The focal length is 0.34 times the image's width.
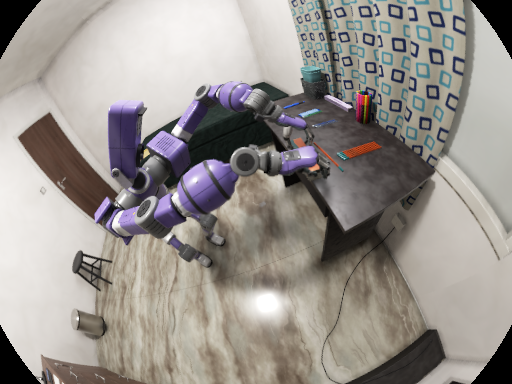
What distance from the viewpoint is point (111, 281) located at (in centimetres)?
132.4

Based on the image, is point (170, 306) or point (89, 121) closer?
point (170, 306)

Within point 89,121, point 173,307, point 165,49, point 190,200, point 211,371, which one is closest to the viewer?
point 190,200

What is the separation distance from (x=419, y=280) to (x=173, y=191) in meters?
2.424

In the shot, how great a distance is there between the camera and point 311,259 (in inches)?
41.33

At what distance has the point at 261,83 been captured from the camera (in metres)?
2.064

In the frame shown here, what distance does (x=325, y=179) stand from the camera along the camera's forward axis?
496mm

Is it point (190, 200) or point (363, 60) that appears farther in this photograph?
point (363, 60)

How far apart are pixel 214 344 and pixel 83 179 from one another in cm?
278.3

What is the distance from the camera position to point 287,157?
1.333 ft

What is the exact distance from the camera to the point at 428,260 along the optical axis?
513 millimetres

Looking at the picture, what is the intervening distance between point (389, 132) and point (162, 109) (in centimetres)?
255.6

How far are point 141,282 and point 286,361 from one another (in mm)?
1408

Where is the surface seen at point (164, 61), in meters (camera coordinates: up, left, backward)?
(1.671, 1.172, -1.563)

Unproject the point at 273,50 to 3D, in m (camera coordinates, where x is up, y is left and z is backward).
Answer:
(1.391, -0.172, -1.306)

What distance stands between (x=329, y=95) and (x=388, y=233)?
0.918 metres

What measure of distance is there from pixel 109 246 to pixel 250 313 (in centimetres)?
210.8

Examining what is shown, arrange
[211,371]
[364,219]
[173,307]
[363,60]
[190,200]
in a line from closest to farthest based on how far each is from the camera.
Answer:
[190,200]
[364,219]
[363,60]
[211,371]
[173,307]

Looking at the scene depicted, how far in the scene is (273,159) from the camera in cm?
39.2

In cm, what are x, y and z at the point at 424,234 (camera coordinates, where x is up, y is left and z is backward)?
(-20.5, -81.1, -53.7)

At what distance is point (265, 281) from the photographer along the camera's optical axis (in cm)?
104.3

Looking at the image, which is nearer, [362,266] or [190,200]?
[190,200]

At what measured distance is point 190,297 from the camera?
108.1cm
